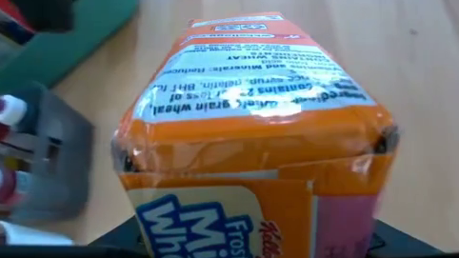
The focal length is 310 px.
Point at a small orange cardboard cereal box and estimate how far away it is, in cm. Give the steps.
Location: (259, 164)
Edges: (112, 157), (394, 157)
Size in pixels = 394 - 112 = 282 px
True size ≈ 4.1 cm
Depth = focal length × true size / size in pixels = 310 × 4.1 / 282 = 4.5 cm
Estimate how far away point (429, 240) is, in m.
0.222
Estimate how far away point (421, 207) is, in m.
0.231
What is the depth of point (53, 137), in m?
0.311
